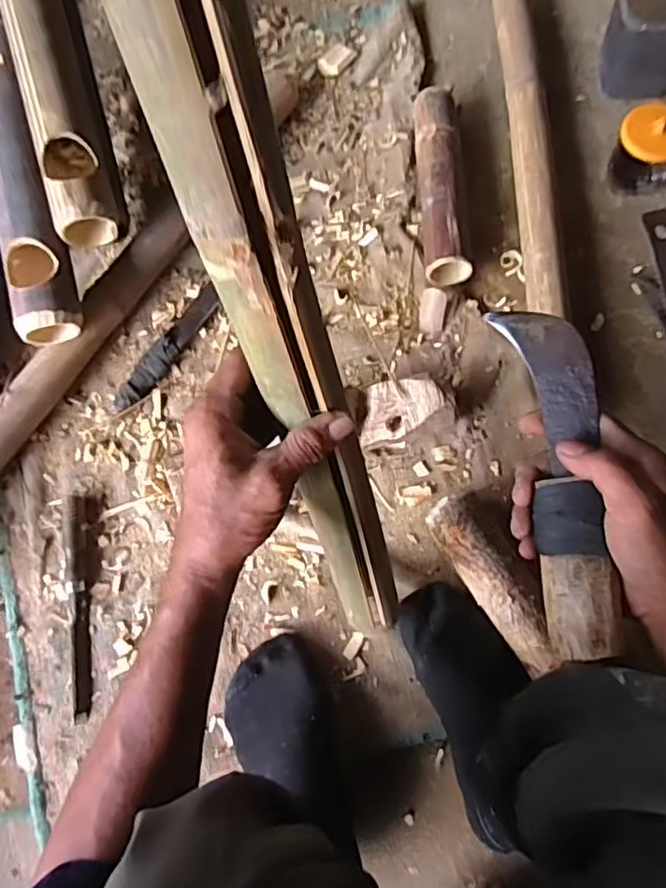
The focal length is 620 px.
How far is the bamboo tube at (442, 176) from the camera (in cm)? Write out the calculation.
Edge pixels: (430, 87), (451, 288)
Real size: about 26.2 cm
Apparent size = sqrt((451 - 430)^2 + (288 - 87)^2) = 202 px
Depth = focal length * real size / apparent size = 620 * 26.2 / 202 = 80.4 cm
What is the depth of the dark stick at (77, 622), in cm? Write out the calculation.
Edge pixels: (75, 495), (82, 720)
Real size: about 25.2 cm
Apparent size = sqrt((82 - 75)^2 + (720 - 495)^2) = 225 px
Depth = focal length * real size / apparent size = 620 * 25.2 / 225 = 69.4 cm
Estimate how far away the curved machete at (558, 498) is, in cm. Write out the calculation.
Edge pixels: (533, 313), (603, 659)
Real size: about 23.4 cm
Apparent size = sqrt((603 - 533)^2 + (659 - 313)^2) = 353 px
Depth = focal length * real size / apparent size = 620 * 23.4 / 353 = 41.1 cm
